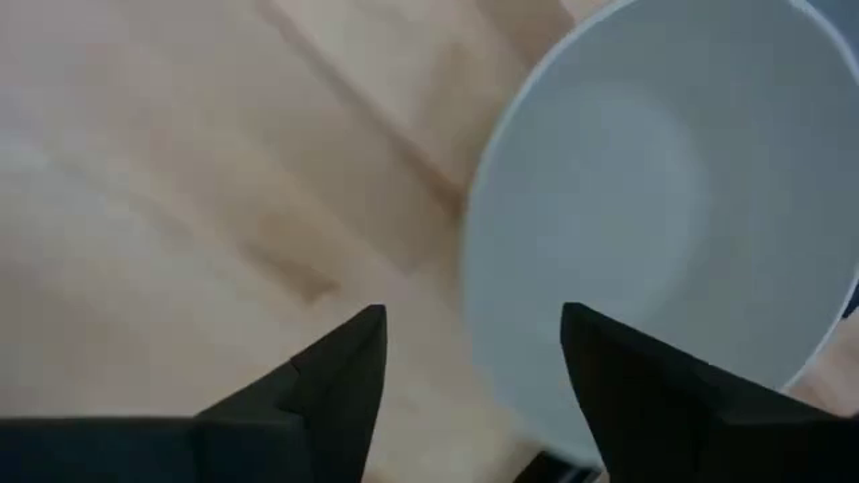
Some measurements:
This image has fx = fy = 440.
Does the grey-white bowl at <658, 201> lie left or right of the jaws?
right

